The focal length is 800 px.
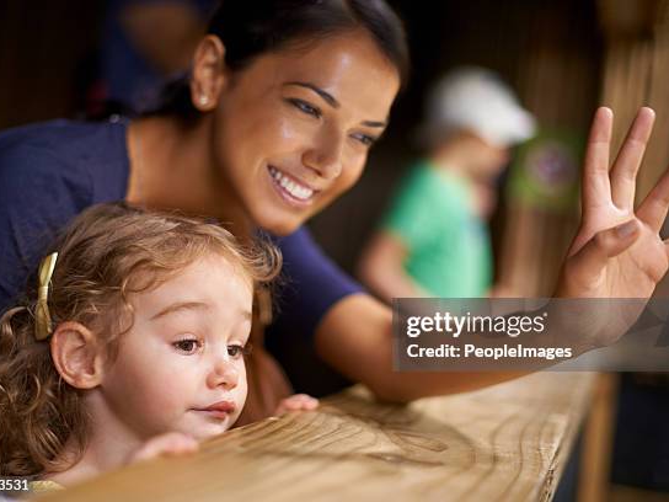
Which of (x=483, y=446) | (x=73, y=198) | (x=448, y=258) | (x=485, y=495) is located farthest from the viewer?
(x=448, y=258)

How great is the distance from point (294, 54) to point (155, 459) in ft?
1.60

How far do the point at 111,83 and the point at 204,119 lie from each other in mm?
1500

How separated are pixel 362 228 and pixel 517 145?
703 mm

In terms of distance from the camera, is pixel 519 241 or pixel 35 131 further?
pixel 519 241

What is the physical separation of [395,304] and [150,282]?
28 cm

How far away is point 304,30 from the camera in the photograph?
0.81 m

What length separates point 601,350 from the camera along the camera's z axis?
2.70ft

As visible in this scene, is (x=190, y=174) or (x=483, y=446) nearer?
(x=483, y=446)

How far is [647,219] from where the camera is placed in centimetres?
70

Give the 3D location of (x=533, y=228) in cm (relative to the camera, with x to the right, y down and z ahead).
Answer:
(69, -8, 281)

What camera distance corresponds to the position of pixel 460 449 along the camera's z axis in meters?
0.62

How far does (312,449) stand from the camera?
520mm

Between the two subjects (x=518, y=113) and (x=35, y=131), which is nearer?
(x=35, y=131)

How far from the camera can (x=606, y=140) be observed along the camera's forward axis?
2.28 ft

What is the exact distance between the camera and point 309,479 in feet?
1.42

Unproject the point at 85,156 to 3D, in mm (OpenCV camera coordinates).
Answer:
(-273, -103, 876)

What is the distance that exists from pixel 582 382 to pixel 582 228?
2.13ft

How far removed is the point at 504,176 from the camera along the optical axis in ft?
9.61

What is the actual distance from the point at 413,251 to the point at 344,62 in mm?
1416

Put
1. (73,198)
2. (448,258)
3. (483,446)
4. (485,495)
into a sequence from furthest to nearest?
(448,258) → (73,198) → (483,446) → (485,495)

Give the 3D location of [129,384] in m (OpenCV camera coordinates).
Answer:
(-0.17, 0.11, 0.68)

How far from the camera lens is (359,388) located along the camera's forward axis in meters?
1.00
